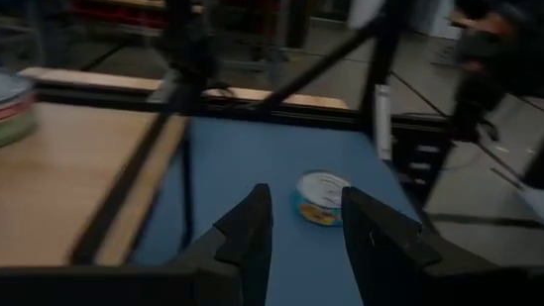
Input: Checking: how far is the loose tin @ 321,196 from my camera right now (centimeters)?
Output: 42.1 cm
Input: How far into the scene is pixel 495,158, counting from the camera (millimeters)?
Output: 2539 mm
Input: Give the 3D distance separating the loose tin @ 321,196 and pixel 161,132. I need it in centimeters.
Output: 26.3 cm
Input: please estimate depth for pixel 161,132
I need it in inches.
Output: 8.2 in
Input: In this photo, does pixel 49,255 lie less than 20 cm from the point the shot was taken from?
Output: yes
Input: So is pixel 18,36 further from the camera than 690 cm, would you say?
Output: no
